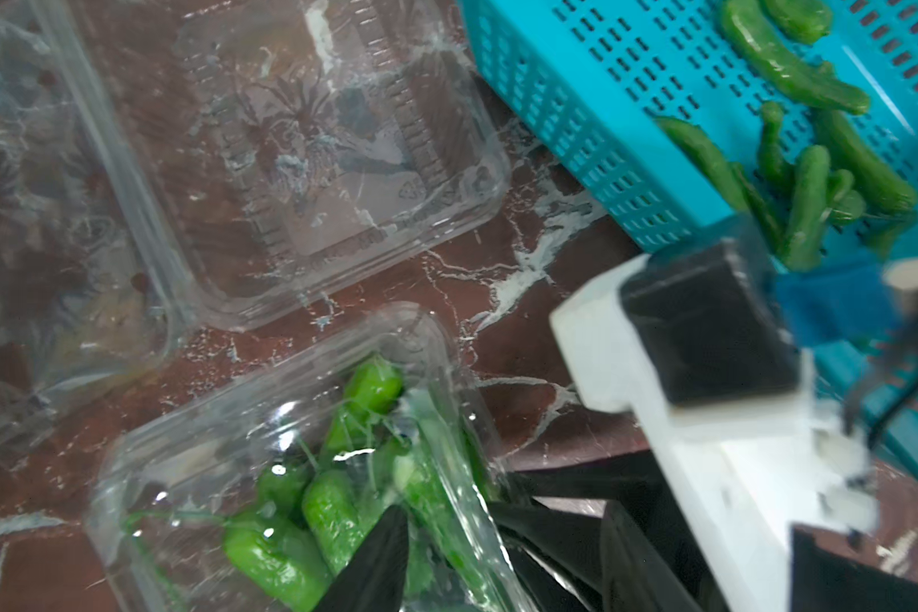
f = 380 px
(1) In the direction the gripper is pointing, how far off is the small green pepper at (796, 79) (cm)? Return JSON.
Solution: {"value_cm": 20.4}
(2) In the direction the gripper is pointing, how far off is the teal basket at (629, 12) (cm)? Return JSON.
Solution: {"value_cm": 22.0}
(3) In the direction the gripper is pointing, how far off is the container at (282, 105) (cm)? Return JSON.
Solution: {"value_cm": 16.3}
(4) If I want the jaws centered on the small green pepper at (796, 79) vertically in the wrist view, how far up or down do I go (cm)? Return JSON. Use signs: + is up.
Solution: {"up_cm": 9.6}
